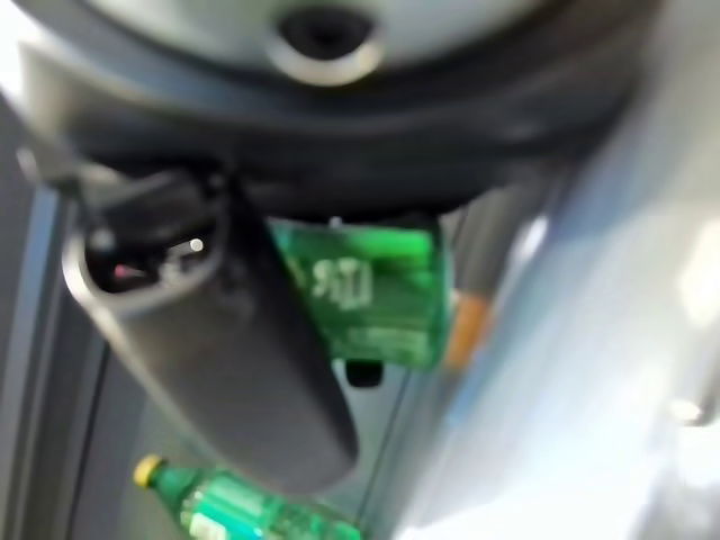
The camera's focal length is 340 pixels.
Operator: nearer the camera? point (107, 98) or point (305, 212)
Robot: point (107, 98)
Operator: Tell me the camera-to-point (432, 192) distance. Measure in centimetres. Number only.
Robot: 7
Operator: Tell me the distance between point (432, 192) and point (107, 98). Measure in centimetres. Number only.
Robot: 5
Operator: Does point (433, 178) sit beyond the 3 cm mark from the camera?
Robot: yes
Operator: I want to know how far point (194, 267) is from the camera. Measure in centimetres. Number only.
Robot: 5
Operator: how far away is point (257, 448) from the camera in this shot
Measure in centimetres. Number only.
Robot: 6
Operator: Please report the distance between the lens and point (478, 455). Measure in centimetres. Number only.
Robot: 7
